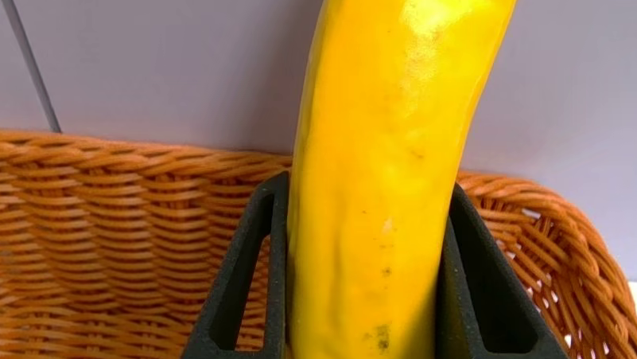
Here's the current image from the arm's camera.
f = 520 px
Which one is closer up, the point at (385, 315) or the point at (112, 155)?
That's the point at (385, 315).
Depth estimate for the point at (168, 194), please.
Maybe 196 millimetres.
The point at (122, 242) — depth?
209 millimetres from the camera.
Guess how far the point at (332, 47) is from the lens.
Somewhere near 93 millimetres.
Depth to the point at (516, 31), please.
177 millimetres, roughly.
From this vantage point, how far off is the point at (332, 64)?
Approximately 93 millimetres.
